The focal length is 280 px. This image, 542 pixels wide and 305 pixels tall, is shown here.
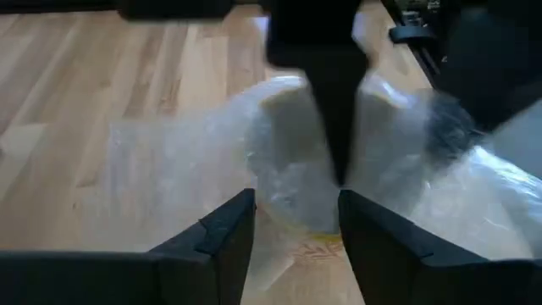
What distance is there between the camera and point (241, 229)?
0.079 metres

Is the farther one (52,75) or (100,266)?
(52,75)

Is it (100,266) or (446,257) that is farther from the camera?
(446,257)

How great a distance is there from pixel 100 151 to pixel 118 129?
24 millimetres

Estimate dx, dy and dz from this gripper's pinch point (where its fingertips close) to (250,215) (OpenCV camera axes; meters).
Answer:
(-0.018, 0.000, -0.020)

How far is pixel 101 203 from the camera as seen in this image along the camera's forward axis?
0.662 feet

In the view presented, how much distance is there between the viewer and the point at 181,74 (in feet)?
0.882

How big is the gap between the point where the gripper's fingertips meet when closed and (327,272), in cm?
8.8

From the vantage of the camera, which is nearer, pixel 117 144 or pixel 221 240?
pixel 221 240

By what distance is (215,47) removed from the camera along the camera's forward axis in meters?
0.287

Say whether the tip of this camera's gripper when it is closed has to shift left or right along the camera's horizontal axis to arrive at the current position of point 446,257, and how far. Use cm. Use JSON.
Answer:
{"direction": "right", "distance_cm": 2.7}

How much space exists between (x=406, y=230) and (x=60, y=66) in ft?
1.142

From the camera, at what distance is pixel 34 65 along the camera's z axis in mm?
282

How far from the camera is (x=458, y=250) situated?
0.202ft

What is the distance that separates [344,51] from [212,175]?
0.146 meters

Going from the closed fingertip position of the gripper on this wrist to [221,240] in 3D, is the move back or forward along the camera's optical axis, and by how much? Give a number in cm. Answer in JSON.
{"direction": "back", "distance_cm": 4.4}

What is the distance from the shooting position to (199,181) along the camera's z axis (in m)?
0.209

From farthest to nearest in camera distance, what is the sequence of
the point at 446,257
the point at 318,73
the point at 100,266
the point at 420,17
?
the point at 420,17
the point at 318,73
the point at 446,257
the point at 100,266

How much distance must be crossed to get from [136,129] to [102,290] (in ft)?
0.740

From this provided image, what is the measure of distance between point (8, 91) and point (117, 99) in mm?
114

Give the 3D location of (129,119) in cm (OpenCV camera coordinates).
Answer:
(-12.7, -3.2, 24.1)

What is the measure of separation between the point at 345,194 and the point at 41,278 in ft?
0.285

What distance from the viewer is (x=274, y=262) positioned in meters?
0.178

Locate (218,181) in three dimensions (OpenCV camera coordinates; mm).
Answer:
(-41, 20, 209)

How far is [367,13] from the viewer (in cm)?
31.8

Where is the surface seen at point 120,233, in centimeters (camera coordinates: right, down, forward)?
(-10.7, 5.4, 19.0)

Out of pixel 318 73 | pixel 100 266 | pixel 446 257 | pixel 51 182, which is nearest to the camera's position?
pixel 100 266
